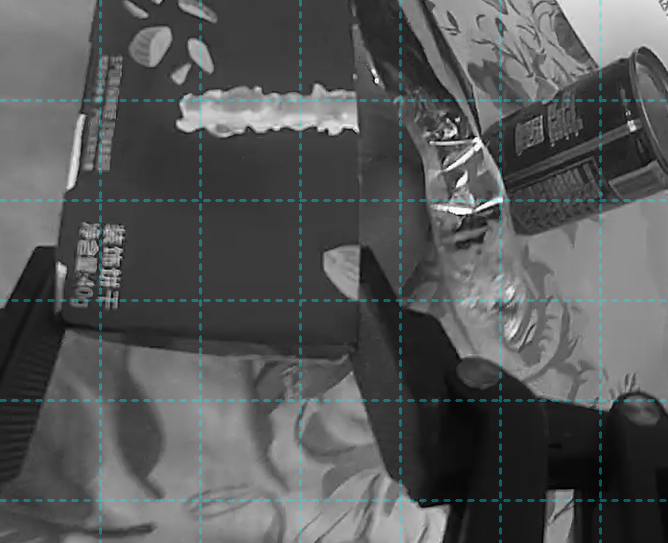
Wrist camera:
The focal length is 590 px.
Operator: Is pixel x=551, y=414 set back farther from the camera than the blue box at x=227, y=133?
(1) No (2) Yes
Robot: 1
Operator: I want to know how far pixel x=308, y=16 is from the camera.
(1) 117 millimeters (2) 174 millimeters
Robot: 1
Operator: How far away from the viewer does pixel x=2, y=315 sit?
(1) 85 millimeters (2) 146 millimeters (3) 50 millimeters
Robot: 1
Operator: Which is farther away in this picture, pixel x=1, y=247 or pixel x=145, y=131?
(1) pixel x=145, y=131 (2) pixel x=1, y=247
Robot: 2
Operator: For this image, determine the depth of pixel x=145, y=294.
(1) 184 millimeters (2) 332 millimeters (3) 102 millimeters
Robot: 3
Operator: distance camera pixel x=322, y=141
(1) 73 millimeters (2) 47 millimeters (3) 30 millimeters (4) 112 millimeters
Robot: 4
